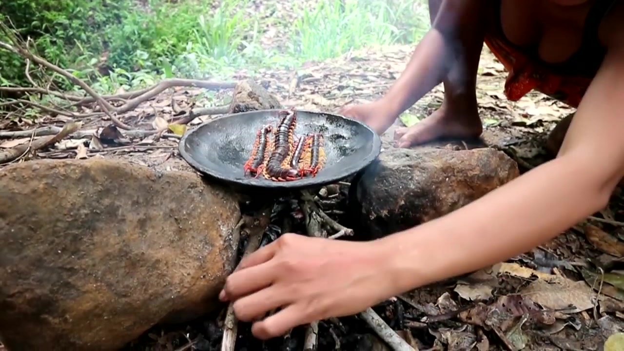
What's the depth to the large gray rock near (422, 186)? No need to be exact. ~92cm
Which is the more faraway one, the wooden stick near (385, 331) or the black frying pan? the black frying pan
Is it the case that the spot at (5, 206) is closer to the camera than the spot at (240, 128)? yep
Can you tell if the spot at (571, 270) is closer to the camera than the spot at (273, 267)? nope
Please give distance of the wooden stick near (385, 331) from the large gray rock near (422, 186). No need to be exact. ~20cm
